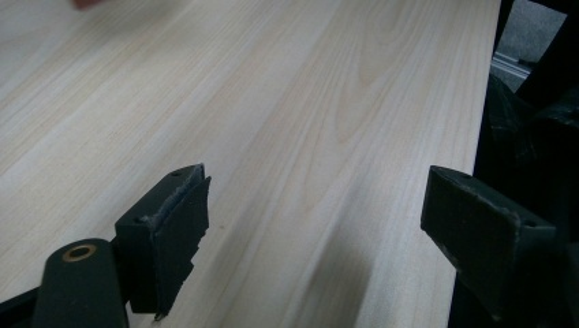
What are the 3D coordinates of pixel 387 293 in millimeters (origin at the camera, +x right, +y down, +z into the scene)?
(40, 53, 122)

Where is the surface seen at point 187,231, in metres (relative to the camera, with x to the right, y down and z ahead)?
(-0.027, 0.018, 0.078)

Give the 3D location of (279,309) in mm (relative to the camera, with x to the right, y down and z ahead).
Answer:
(-4, 56, 114)

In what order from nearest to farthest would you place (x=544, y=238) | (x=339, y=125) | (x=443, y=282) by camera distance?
1. (x=544, y=238)
2. (x=443, y=282)
3. (x=339, y=125)

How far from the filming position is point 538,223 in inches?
2.42

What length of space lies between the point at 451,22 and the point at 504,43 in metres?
1.358

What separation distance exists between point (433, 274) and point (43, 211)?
165 millimetres

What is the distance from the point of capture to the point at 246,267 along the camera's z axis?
0.393 ft

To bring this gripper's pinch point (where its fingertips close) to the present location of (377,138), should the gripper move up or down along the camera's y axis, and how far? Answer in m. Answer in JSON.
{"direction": "up", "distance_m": 0.021}

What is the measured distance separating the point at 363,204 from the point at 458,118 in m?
0.082

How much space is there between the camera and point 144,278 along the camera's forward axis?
2.56 inches

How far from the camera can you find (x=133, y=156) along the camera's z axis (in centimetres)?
13.5

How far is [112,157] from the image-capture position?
0.133 m

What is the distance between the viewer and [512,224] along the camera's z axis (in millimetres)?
63

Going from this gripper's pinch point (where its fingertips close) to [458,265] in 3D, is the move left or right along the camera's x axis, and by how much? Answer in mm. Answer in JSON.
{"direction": "right", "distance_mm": 36}

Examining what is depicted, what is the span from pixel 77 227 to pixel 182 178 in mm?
70

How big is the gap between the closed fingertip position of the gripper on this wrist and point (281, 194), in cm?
2.6

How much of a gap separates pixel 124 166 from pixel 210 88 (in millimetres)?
58

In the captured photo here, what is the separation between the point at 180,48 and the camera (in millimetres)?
166

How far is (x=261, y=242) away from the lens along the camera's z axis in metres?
0.125

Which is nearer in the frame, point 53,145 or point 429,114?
point 53,145

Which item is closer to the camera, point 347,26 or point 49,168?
point 49,168

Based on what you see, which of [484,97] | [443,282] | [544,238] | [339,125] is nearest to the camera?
[544,238]

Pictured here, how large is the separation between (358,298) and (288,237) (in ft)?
0.122

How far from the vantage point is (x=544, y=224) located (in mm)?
61

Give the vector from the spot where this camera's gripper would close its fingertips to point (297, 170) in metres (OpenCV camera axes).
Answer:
(-0.006, -0.005, 0.028)
